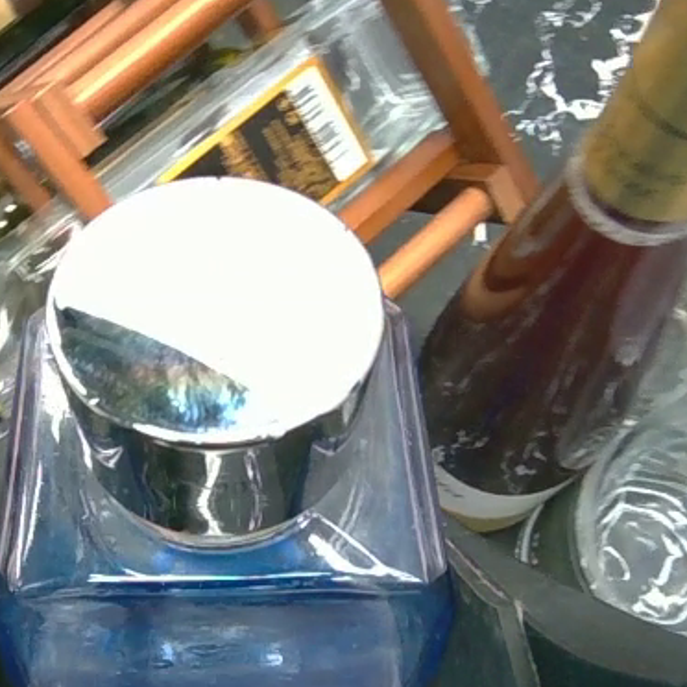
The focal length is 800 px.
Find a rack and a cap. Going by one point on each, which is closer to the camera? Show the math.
Rack: at (460, 180), depth ≈ 27.8 cm
Cap: at (215, 318), depth ≈ 8.5 cm
Depths: 8.5 < 27.8
Closer to the camera: cap
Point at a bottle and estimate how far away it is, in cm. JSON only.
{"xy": [220, 610], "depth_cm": 9.1}
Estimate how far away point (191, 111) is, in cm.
27.5
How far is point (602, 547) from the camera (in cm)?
25.6
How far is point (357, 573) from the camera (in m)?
0.093
